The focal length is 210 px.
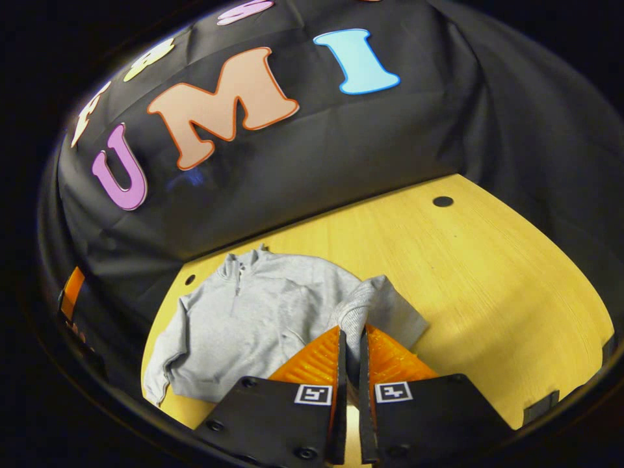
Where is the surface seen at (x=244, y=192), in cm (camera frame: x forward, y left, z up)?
(58.5, 20.2, 13.8)

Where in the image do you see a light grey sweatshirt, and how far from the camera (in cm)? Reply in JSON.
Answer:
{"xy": [244, 318], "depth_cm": 37.0}

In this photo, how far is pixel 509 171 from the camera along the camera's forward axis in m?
0.456

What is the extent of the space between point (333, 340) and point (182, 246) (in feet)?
2.569

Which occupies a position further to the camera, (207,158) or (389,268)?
(207,158)

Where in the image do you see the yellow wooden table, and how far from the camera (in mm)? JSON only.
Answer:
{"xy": [491, 286], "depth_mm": 234}

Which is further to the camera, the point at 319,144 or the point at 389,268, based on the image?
the point at 319,144

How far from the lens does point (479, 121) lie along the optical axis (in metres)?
0.404

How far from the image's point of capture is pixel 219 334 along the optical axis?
36.1 cm

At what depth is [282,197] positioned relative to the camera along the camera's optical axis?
599 mm

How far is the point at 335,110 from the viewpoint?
17.60 inches

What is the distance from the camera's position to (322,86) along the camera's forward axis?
412 mm

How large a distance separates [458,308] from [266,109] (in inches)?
25.11

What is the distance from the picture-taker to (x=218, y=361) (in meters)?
0.319

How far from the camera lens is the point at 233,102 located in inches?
16.48

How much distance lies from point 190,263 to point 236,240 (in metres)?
0.295

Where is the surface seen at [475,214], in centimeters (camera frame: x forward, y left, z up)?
(37.7, -37.7, 5.7)

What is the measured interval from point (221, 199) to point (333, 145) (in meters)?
0.372

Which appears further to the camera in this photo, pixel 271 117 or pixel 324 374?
pixel 271 117
